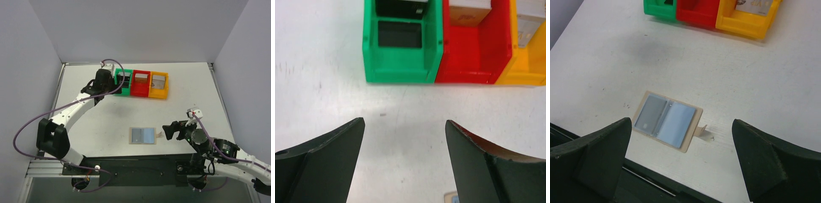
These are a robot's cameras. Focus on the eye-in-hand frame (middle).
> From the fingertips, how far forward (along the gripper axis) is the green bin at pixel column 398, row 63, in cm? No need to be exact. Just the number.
18
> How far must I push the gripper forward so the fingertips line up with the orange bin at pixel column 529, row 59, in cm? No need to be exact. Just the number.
23
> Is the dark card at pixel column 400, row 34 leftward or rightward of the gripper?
left
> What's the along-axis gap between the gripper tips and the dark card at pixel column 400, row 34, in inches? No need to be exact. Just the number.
9
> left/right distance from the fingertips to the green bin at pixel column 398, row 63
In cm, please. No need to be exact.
2 left
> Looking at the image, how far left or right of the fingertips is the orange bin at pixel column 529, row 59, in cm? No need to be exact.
27 right
